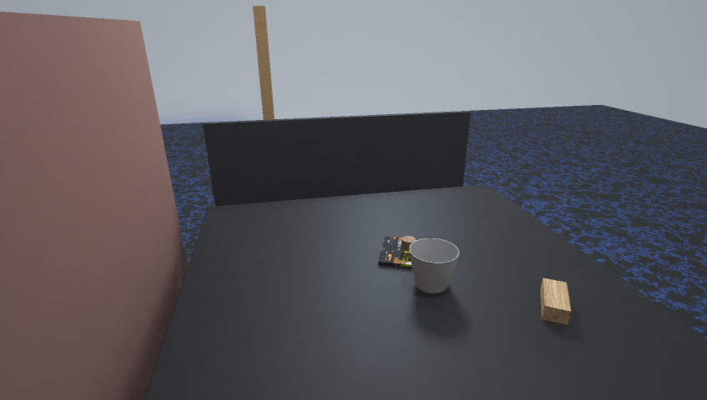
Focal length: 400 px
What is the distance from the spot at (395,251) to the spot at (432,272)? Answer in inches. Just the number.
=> 6
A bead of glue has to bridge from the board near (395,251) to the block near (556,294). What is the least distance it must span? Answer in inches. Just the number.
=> 8
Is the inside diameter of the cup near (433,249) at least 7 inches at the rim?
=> No
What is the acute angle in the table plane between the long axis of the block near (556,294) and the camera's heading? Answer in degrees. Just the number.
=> 21
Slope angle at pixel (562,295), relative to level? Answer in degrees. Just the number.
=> 0
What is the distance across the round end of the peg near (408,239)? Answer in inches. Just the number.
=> 1
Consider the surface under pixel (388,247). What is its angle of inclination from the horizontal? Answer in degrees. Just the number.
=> 0
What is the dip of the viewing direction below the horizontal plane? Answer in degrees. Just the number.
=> 23
